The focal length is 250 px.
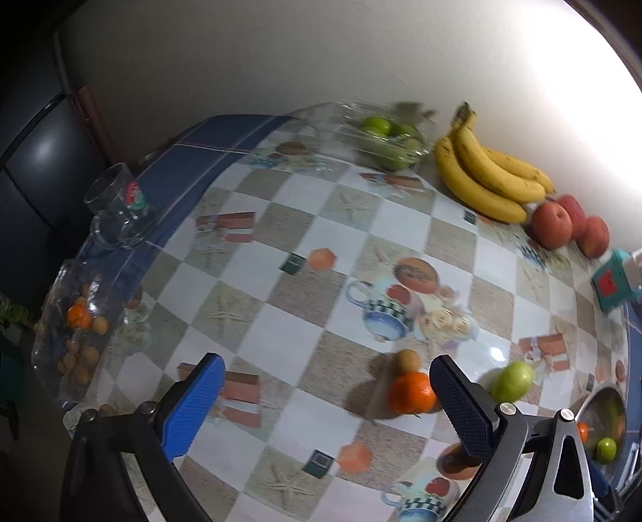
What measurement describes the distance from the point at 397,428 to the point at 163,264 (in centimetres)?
33.4

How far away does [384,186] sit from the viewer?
1.045ft

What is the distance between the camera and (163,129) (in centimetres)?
59.6

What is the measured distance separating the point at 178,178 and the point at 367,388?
455mm

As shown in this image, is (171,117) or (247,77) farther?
(171,117)

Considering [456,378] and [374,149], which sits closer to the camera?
[456,378]

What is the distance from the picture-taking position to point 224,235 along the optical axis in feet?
0.961

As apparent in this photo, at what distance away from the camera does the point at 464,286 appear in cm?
24.7

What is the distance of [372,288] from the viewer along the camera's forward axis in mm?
252

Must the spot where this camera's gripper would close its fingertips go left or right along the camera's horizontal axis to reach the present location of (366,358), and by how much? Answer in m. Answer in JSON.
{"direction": "right", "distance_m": 0.039}

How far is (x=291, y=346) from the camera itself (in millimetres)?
228

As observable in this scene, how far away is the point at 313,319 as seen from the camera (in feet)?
0.786

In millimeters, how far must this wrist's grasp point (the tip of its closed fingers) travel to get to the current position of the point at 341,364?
98

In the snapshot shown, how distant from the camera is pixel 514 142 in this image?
27.9 cm

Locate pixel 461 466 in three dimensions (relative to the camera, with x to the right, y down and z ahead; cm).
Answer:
(13.1, 17.7, 16.0)

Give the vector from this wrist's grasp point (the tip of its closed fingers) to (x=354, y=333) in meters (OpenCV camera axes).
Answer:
(0.029, 0.013, 0.101)

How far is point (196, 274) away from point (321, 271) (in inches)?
5.97

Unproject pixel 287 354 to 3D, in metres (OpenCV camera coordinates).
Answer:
(-0.036, 0.068, 0.225)

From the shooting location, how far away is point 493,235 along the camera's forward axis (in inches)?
10.89

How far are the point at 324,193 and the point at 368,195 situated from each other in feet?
0.195

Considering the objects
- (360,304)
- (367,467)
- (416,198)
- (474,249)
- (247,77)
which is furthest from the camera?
(247,77)

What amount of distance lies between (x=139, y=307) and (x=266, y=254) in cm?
18.6

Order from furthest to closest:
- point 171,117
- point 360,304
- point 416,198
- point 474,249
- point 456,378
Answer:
point 171,117 > point 416,198 > point 474,249 > point 360,304 > point 456,378

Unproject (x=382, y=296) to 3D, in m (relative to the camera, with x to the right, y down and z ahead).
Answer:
(0.058, 0.014, 0.247)

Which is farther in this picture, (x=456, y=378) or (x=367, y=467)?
(x=367, y=467)

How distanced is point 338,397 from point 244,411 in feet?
0.292

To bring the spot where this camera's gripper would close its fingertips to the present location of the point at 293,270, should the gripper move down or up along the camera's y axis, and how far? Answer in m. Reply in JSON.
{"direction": "up", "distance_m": 0.048}
